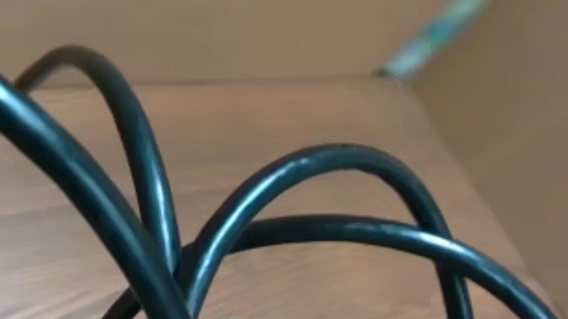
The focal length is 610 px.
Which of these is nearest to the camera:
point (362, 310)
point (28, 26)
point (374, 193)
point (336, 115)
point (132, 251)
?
point (132, 251)

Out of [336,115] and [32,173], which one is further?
[336,115]

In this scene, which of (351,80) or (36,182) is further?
(351,80)

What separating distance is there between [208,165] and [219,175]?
0.018 m

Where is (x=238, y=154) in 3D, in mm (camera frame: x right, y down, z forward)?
(-62, -6, 797)

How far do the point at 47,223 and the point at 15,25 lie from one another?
207mm

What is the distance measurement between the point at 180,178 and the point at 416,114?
517 mm

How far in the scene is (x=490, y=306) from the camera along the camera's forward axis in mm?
894

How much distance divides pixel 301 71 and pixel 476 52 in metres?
0.296

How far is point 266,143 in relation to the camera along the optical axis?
0.837 metres

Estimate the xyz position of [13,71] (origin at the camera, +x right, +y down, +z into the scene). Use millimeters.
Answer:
(-302, -99, 640)

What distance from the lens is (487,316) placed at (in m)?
0.878

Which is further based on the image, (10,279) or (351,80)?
(351,80)

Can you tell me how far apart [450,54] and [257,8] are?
43.8 cm

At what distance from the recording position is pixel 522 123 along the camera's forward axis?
985 mm

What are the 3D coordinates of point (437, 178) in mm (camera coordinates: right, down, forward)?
(239, 31, 1007)

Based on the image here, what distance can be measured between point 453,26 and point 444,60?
0.057 m

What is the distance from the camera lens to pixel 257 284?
27.26 inches

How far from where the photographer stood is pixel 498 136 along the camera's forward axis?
1.016 metres

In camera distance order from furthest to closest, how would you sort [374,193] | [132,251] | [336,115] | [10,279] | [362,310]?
[336,115] → [374,193] → [362,310] → [10,279] → [132,251]

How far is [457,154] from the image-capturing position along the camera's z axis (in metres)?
1.072

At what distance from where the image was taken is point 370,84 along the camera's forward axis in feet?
3.503

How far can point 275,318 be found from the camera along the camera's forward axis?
68.0 centimetres
